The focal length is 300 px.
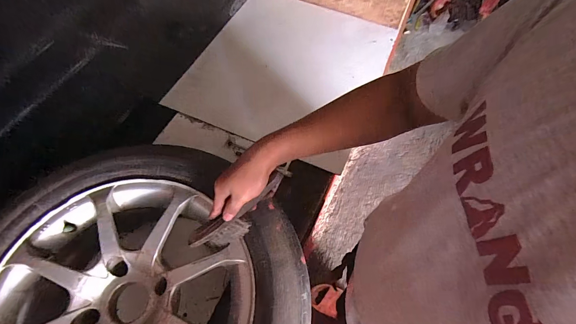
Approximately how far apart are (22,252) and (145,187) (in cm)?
20.7

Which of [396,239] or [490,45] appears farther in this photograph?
[396,239]

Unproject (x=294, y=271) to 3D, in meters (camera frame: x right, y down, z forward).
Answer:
(0.011, 0.182, 0.495)

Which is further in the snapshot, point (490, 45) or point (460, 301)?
point (490, 45)

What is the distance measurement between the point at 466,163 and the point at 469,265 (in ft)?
0.255

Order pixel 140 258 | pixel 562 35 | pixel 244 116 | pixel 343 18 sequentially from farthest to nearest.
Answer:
pixel 343 18 → pixel 244 116 → pixel 140 258 → pixel 562 35

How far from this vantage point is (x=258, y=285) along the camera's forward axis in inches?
18.78

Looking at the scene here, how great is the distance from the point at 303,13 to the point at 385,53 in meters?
0.329

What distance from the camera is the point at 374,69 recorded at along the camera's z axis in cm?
99.8

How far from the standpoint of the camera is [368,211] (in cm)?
142.4

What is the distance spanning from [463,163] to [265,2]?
103.7 cm

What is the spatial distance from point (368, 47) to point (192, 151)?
2.359 ft

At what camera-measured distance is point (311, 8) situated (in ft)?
3.532

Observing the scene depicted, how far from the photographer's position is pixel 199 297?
0.619m

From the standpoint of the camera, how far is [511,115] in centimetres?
20.8

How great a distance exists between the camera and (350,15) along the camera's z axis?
105.4 cm

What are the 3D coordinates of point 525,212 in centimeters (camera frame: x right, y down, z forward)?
(14.9, 3.2, 18.7)

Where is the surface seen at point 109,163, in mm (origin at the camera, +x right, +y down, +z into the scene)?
(-331, 4, 551)

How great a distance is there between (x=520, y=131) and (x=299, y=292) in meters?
0.393

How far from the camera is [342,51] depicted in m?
1.005

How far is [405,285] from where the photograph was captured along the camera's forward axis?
294mm

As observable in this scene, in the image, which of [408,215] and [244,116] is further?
[244,116]

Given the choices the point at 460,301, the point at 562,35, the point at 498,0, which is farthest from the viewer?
the point at 498,0
